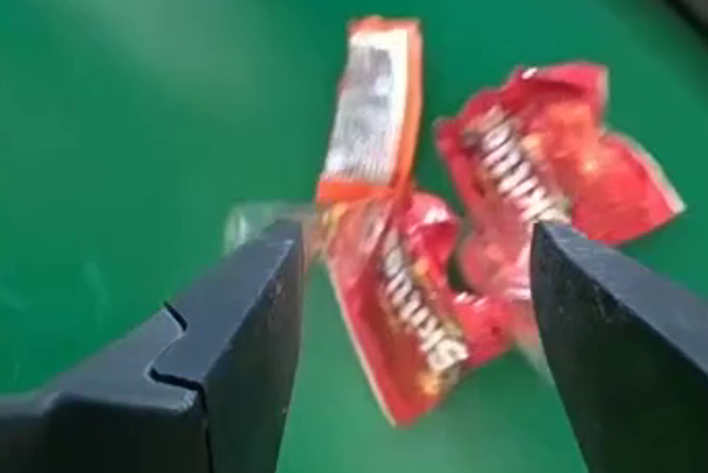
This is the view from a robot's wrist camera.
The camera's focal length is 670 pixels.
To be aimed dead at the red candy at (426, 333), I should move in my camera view down.
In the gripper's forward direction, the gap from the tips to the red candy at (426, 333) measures 10.7 cm.
